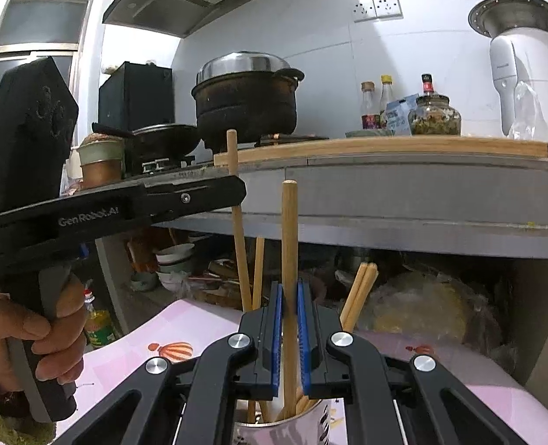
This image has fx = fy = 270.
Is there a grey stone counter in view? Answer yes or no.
yes
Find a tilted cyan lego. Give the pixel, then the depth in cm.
not in view
